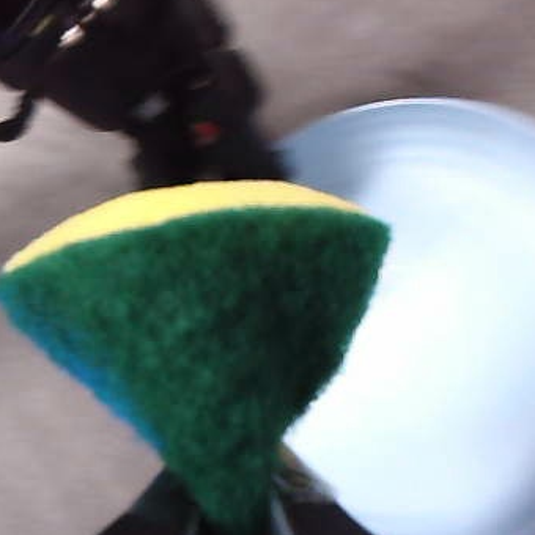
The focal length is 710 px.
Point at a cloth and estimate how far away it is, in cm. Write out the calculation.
Location: (206, 348)
Opposite edges: (114, 410), (328, 195)
Size in pixels = √((328 - 114)² + (410 - 195)²) = 303 px
Real size ≈ 4.0 cm
Depth = focal length × real size / size in pixels = 710 × 4.0 / 303 = 9.4 cm
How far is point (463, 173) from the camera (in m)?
0.359
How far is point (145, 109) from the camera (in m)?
0.289
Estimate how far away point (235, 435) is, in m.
0.094
